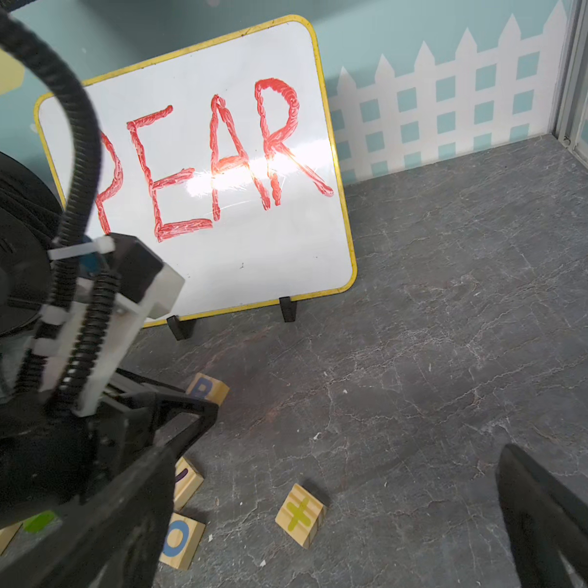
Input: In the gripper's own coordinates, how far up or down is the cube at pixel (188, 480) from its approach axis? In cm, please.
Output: down 19.7
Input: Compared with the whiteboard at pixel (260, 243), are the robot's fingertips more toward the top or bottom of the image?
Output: Bottom.
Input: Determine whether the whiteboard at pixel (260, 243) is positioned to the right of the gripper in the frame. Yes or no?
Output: No.
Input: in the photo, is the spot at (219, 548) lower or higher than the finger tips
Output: Lower.
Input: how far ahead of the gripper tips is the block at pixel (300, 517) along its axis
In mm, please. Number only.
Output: 92
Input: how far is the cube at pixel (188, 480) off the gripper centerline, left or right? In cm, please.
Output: left 13.7
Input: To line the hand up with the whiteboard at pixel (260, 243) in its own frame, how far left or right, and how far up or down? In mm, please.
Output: left 95 and down 49
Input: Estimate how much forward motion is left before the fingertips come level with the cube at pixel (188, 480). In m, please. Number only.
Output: 0.132
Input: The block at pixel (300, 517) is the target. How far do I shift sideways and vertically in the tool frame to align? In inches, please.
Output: left 1.2 and down 7.1
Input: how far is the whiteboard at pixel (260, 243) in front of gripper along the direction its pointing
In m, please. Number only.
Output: 0.315
